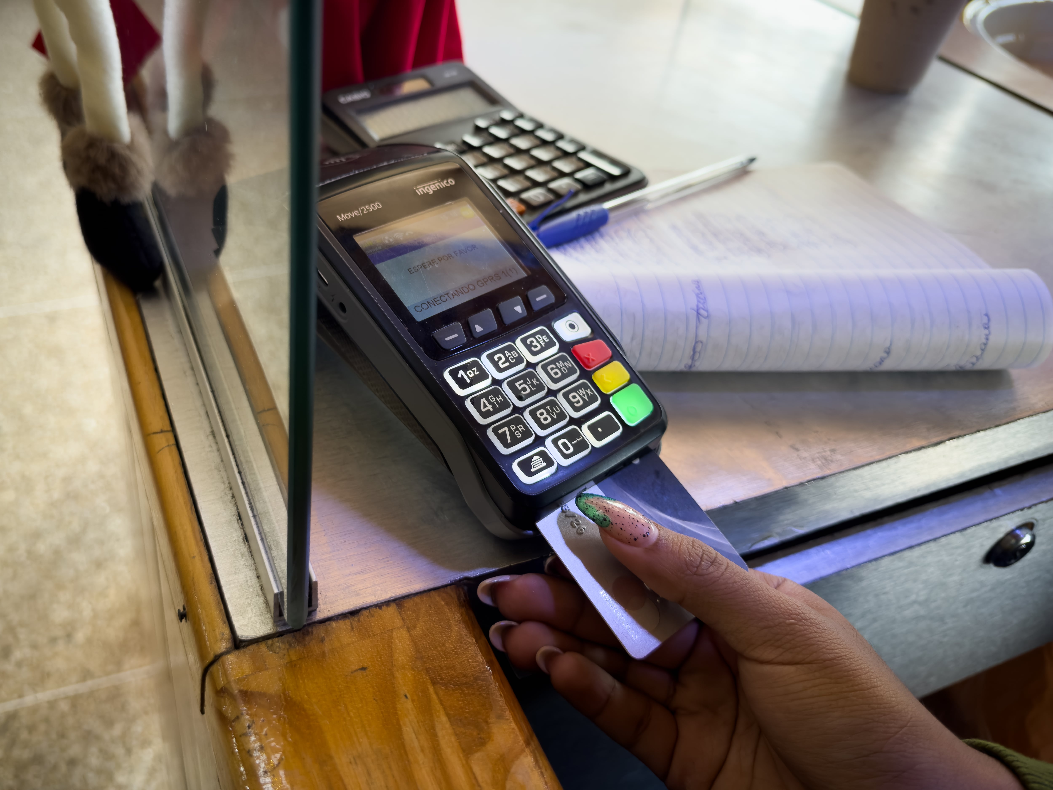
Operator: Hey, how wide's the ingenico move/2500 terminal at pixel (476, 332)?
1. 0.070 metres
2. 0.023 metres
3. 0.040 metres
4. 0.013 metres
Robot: 1
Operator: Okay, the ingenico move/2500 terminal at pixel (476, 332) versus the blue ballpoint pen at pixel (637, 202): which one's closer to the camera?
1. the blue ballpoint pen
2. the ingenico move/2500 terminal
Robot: 2
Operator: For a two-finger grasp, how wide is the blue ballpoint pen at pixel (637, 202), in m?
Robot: 0.010 metres
